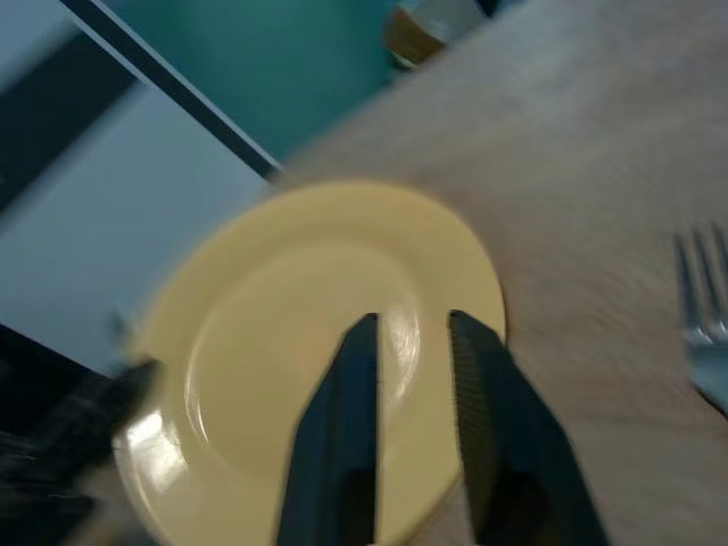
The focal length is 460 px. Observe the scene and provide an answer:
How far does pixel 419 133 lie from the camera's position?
41.6cm

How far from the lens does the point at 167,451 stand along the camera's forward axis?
0.227 m

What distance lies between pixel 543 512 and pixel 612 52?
30.0cm

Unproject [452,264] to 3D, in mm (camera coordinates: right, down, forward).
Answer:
(43, 0, 218)

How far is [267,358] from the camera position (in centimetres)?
23.6

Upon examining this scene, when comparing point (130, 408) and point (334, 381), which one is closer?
point (334, 381)

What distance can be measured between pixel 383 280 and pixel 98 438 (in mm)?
179

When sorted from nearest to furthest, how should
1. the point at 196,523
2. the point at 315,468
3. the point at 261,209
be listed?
the point at 315,468 → the point at 196,523 → the point at 261,209

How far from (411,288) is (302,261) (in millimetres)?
69

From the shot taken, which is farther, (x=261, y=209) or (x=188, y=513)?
(x=261, y=209)

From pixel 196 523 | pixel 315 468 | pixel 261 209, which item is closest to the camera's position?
pixel 315 468

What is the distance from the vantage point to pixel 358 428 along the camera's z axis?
71 millimetres

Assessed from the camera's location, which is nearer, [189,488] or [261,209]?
[189,488]

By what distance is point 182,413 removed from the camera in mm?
241

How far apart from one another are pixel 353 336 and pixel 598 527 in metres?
0.050

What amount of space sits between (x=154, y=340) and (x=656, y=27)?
1.128ft

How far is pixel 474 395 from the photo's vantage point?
0.271 ft

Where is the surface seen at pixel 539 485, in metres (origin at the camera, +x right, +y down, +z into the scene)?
(0.026, 0.032, 0.066)

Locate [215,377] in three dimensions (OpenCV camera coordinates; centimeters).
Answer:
(-7.8, 6.0, 24.7)

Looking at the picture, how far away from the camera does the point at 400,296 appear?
0.748 feet

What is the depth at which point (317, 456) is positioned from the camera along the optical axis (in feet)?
0.221

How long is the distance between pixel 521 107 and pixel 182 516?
310 millimetres

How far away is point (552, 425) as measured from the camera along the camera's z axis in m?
0.075
